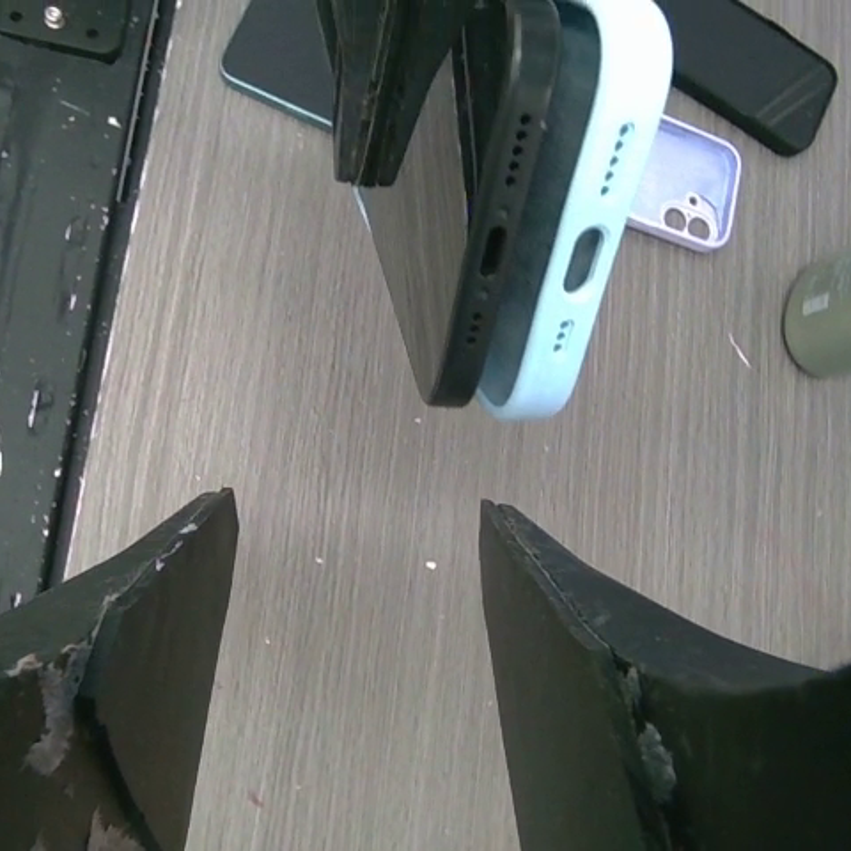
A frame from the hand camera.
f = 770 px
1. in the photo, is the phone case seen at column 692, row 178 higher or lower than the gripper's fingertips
Higher.
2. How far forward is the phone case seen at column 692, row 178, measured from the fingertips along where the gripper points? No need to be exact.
35 cm.
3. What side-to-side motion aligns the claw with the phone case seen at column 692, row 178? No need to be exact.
Right by 21 cm.
